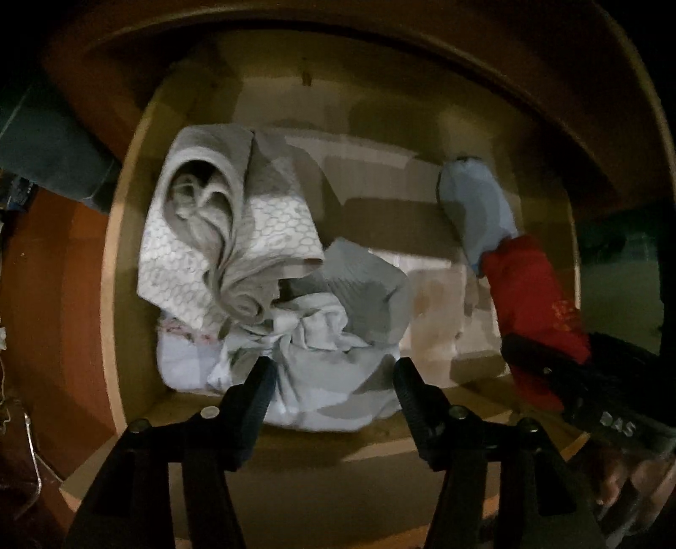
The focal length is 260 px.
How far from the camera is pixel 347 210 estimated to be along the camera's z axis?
193 millimetres

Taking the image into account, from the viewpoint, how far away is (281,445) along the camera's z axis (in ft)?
0.379

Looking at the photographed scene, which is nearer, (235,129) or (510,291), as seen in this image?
(235,129)

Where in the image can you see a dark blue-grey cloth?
[46, 156]

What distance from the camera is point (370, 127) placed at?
19.8 cm

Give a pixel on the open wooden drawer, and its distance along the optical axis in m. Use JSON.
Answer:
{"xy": [123, 236], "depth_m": 0.100}

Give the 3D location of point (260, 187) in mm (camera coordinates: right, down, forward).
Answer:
(-33, -47, 108)

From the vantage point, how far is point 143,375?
4.75 inches

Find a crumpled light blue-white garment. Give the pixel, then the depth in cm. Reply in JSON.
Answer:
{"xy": [320, 372], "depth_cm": 11.7}

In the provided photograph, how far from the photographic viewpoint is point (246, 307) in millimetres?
102

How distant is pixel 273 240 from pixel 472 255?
0.531 ft

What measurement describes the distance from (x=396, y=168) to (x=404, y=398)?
0.184 metres

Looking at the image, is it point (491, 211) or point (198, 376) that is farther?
point (491, 211)

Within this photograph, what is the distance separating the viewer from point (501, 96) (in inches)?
6.24

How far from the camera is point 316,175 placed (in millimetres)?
188

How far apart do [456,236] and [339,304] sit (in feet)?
0.470

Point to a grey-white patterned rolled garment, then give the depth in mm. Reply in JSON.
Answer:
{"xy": [220, 228], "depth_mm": 80}

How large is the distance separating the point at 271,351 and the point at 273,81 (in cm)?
23.0

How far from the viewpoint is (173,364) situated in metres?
0.129

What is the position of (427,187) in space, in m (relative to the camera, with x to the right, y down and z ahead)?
(0.084, -0.092, 0.208)

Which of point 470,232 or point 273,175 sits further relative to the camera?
point 470,232
